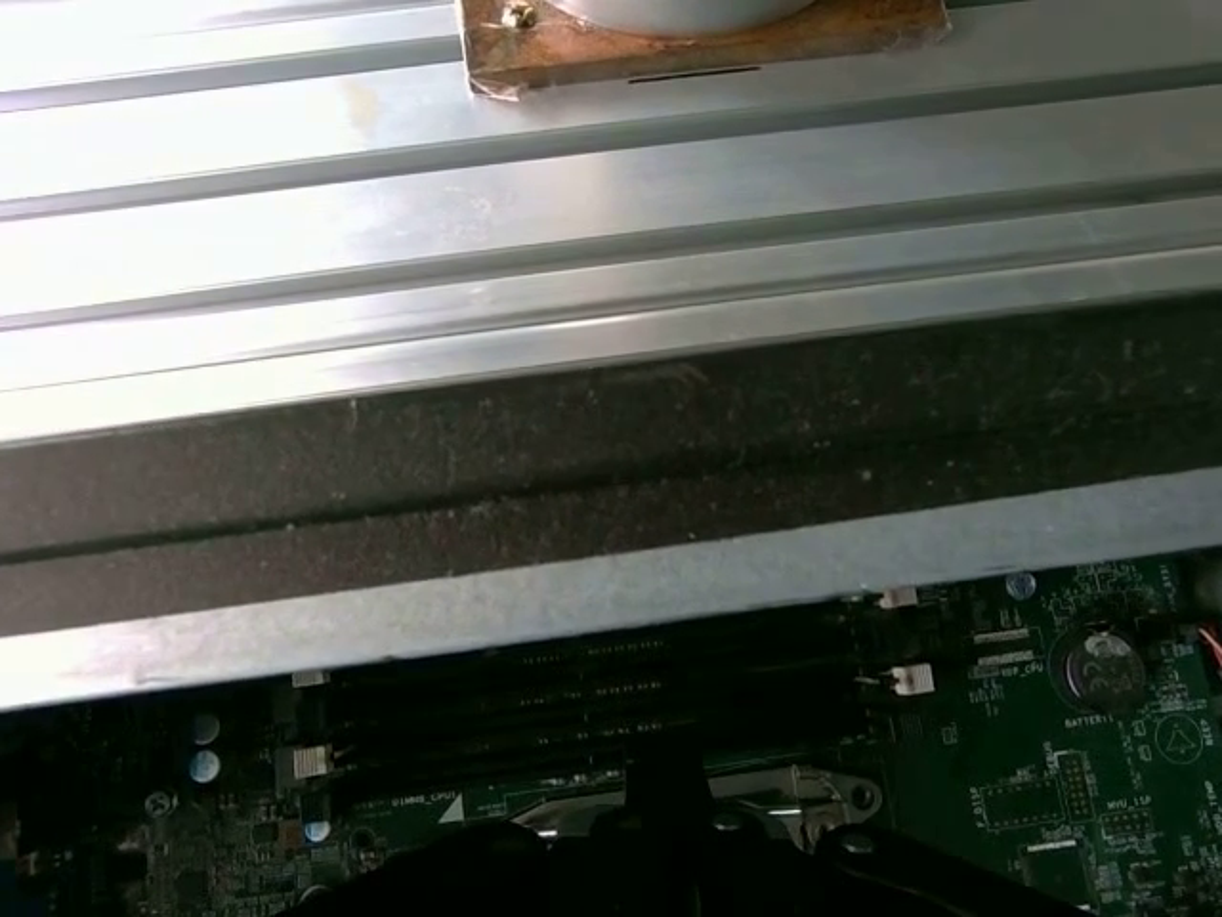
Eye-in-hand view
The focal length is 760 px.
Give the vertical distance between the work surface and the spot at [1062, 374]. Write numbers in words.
Seven inches
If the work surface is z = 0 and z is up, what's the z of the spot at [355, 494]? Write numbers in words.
Seven inches
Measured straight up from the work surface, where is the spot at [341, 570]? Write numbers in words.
Seven inches
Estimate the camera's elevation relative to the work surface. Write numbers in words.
Nine inches
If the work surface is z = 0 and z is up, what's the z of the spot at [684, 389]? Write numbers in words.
Seven inches
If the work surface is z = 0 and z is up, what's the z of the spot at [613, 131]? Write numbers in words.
Zero inches
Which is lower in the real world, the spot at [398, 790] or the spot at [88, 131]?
The spot at [88, 131]
